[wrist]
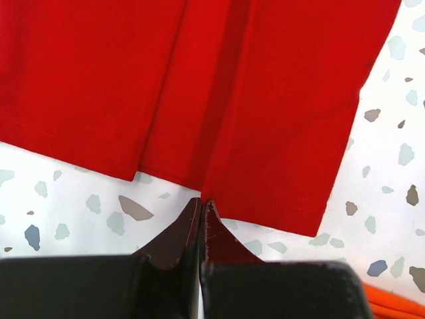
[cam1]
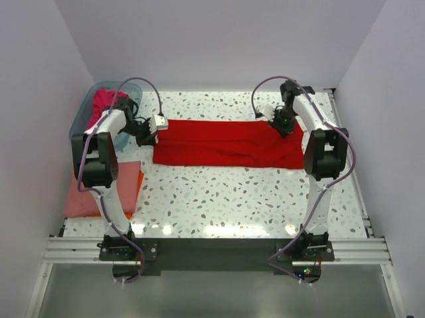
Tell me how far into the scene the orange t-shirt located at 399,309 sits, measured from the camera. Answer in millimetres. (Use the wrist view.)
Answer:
188
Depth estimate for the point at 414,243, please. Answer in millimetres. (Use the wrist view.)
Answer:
190
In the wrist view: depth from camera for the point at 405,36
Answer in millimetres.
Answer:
166
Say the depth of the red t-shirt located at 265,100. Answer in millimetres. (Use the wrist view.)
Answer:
169
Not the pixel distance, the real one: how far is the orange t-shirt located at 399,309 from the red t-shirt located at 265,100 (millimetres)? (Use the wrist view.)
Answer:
181
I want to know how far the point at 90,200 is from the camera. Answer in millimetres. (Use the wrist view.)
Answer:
184
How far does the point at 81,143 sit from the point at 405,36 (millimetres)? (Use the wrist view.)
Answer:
225
